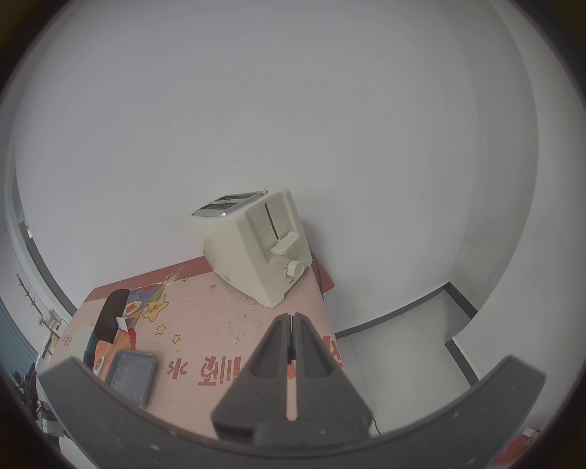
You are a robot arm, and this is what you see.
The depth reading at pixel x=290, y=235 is 25 centimetres.
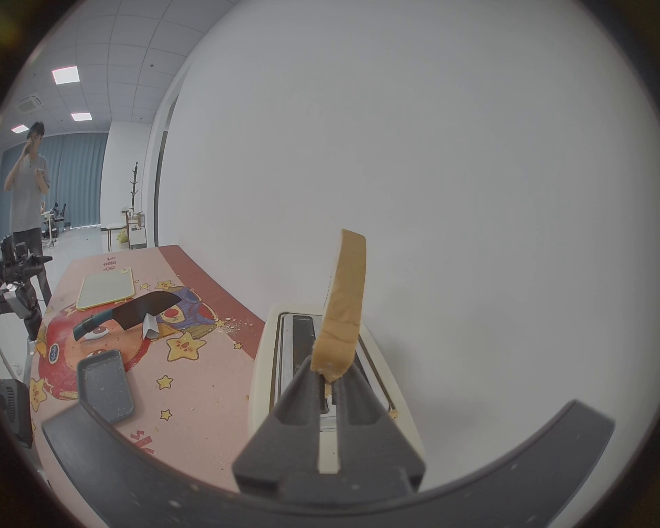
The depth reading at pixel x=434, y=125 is 18 centimetres.
